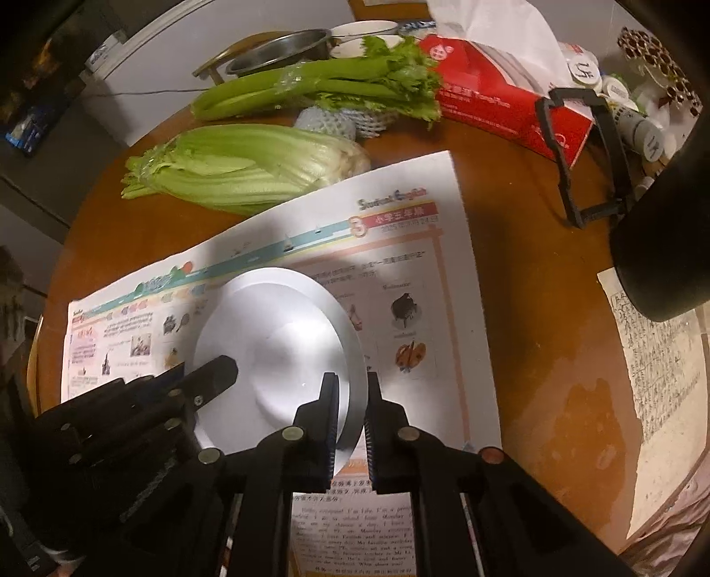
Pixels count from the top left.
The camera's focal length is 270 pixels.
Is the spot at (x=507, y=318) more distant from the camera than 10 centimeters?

yep

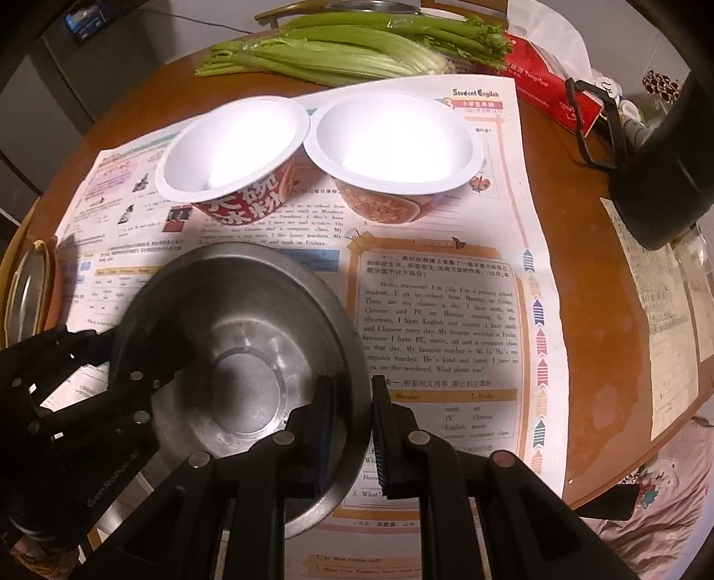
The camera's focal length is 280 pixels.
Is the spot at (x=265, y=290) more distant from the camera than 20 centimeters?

nope

